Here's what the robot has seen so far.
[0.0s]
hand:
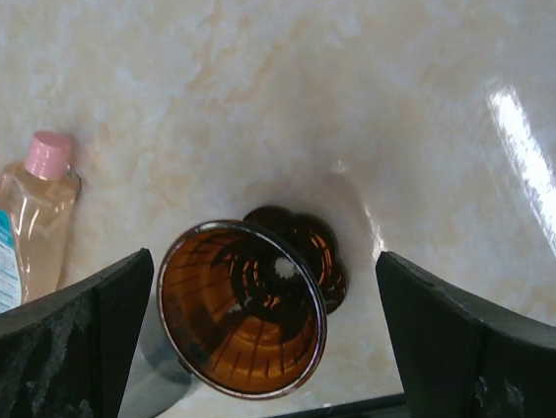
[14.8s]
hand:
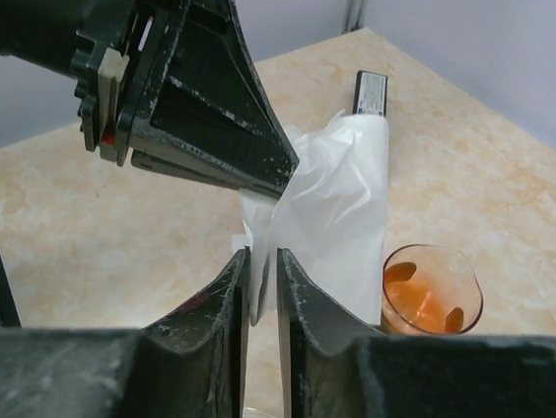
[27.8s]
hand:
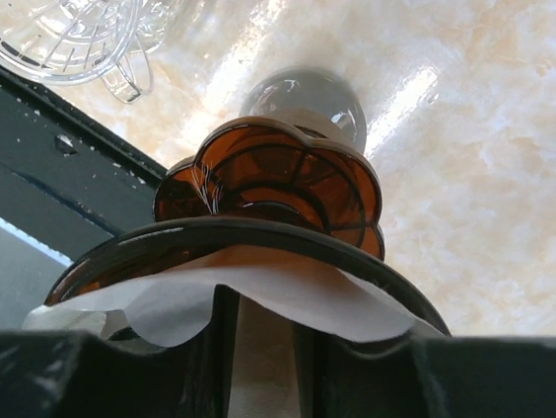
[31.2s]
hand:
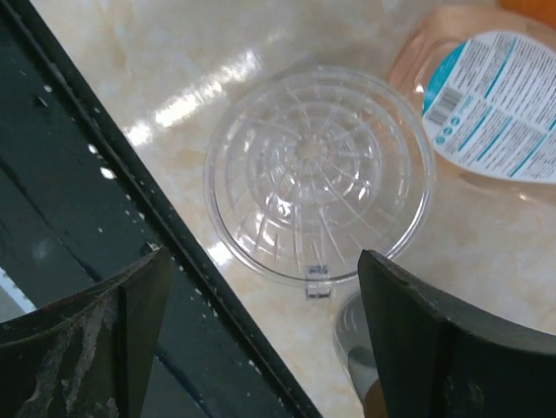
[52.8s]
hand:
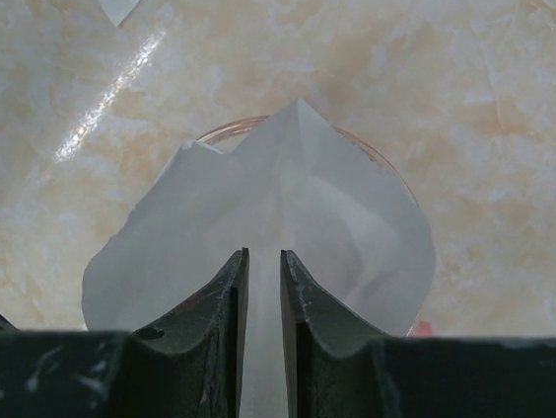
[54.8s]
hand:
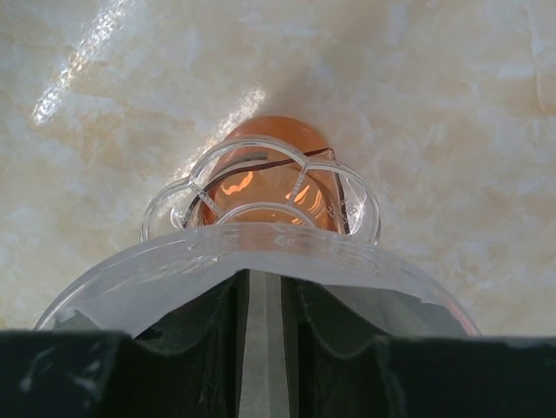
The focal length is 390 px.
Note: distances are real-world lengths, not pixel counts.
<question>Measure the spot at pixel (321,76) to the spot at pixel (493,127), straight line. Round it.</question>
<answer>roughly 5 inches</answer>
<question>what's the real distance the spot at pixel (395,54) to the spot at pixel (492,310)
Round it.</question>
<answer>roughly 9 inches</answer>
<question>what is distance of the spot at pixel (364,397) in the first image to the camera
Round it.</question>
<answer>roughly 11 inches</answer>
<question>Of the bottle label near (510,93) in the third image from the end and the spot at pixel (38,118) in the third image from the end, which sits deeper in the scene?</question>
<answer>the spot at pixel (38,118) in the third image from the end</answer>
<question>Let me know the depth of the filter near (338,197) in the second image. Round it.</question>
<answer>roughly 7 inches</answer>
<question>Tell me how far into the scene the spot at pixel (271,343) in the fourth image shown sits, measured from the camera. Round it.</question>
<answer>roughly 12 inches</answer>
